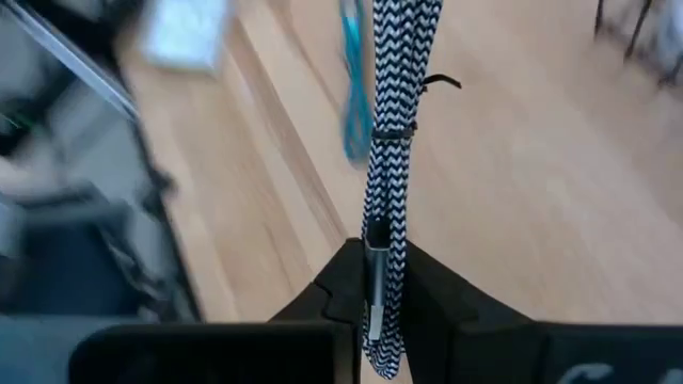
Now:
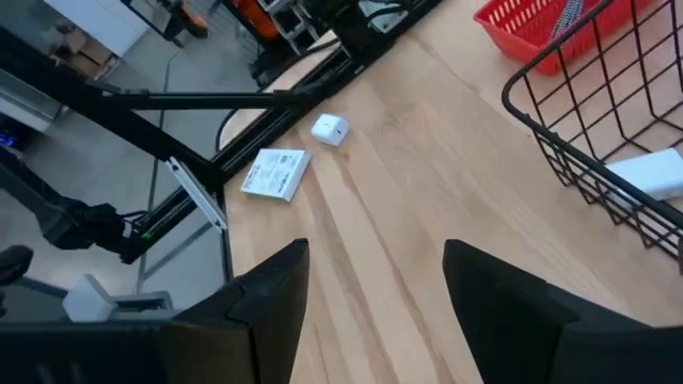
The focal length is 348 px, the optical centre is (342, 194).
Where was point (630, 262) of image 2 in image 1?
[662, 142]
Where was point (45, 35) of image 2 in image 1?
out of view
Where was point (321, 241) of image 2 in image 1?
[264, 124]
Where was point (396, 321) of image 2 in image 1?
hidden
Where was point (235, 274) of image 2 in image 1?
[159, 171]
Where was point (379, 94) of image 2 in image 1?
out of view
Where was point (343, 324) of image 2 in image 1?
[302, 226]
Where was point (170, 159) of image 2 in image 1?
[15, 10]
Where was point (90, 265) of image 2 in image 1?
out of view
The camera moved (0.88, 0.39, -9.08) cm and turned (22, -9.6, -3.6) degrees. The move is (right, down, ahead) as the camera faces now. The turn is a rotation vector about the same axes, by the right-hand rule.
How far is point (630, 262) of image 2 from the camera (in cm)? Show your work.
Same point in image 1: (662, 142)
Lens distortion: small
Without the rotation = (662, 142) rotated by (-22, 9.6, 3.6) degrees = (803, 309)
Disparity in x = 803 − 630 = 173 px
Pixels from centre = 803 − 342 = 461 px
Depth = (focal length × move right − pixels from centre × move ahead) ÷ disparity = (348 × 0.88 − 461 × (-9.08)) ÷ 173 = (306.24 − (-4185.88)) ÷ 173 = 4492.12 ÷ 173 = 26.0 cm
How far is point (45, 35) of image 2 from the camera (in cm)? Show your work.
Same point in image 1: out of view, so can't triangulate
Depth ≈ 439.7 cm
